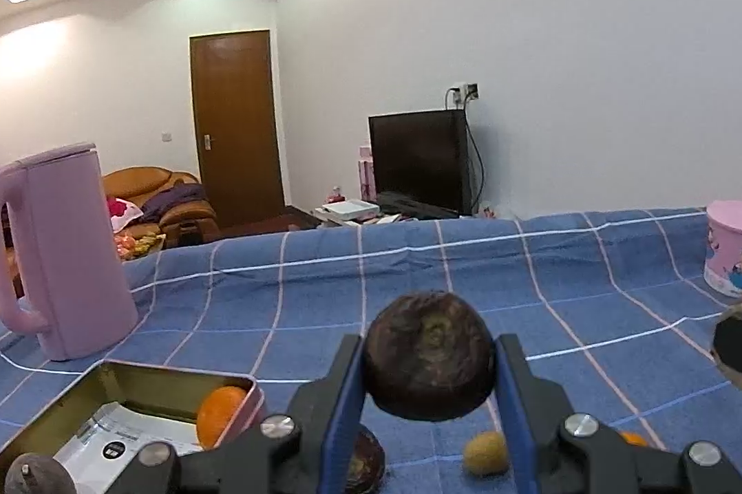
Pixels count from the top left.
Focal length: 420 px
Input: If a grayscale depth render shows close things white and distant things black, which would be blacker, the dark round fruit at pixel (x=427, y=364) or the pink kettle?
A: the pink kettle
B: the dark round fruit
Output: A
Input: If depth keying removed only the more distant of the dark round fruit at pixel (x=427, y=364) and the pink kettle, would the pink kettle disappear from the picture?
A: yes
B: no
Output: A
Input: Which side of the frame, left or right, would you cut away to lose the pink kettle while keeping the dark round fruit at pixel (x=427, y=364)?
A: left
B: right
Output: A
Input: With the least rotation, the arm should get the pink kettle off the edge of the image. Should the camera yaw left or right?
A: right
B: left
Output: A
